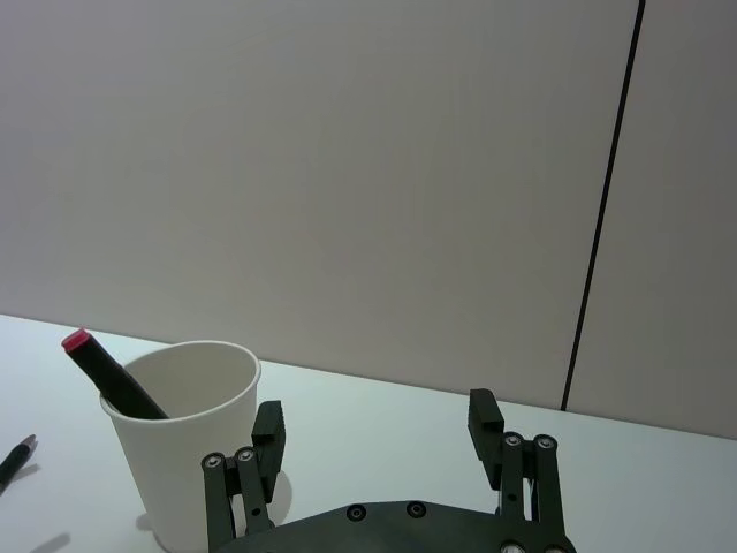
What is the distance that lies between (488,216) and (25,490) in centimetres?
41.8

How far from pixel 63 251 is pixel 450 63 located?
479mm

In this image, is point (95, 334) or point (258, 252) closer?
point (258, 252)

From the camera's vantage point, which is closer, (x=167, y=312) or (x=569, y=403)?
(x=569, y=403)

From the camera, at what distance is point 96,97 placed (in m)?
0.450

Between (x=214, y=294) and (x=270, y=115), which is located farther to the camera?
(x=214, y=294)

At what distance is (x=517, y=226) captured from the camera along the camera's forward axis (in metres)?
0.385

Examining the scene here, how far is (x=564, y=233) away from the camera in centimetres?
37.6

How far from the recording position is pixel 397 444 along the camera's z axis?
38.7 cm

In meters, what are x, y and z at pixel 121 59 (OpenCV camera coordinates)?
(-0.234, -0.208, 0.430)

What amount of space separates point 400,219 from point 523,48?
165 millimetres

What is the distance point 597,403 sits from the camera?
41.8 centimetres

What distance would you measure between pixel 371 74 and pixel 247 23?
0.119 m

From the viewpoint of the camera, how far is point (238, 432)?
0.857ft

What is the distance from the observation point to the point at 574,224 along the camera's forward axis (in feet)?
1.220

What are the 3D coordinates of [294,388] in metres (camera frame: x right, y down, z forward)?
(-0.073, 0.114, 0.460)

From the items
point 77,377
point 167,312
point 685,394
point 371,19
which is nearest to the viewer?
point 371,19

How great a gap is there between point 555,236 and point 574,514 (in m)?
0.213

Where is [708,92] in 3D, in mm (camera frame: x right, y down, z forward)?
(241, -129, 316)

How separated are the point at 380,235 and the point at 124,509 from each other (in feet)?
0.962

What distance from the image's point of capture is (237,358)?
0.992 ft

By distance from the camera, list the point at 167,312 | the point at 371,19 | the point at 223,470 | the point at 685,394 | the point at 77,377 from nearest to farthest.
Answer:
the point at 223,470 < the point at 371,19 < the point at 685,394 < the point at 77,377 < the point at 167,312

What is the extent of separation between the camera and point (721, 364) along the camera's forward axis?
377 mm
